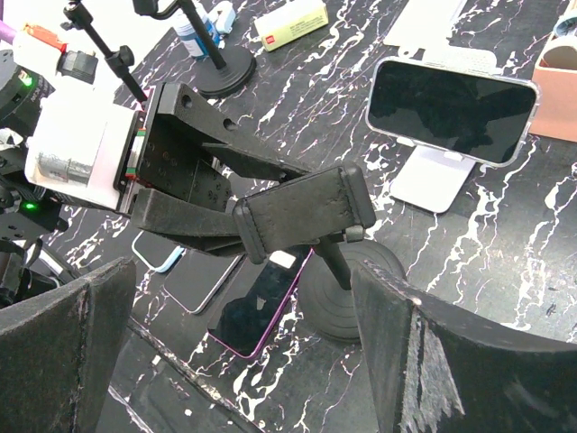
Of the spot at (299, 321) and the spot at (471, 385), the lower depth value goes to the spot at (471, 385).
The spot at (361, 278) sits 13.7 cm from the camera.
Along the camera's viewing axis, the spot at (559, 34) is 37.5 cm out.
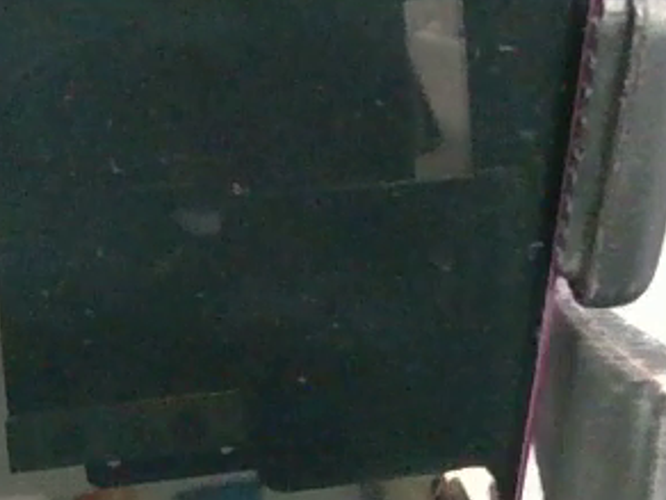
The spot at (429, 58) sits 9.1 cm from the camera.
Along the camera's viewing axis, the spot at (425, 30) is 9.0 cm out.
